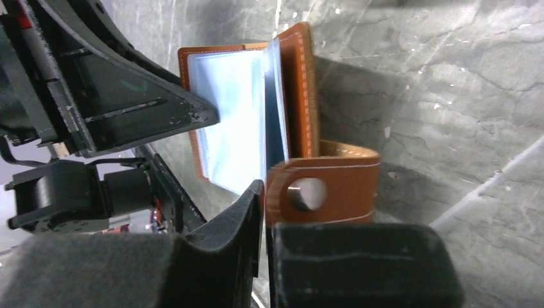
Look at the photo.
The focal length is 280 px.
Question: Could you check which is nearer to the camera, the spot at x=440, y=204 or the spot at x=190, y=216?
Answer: the spot at x=440, y=204

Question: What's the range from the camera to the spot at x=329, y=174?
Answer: 3.8 in

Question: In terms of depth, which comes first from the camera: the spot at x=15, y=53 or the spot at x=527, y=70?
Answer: the spot at x=527, y=70

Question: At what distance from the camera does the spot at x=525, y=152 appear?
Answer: 3.2 in

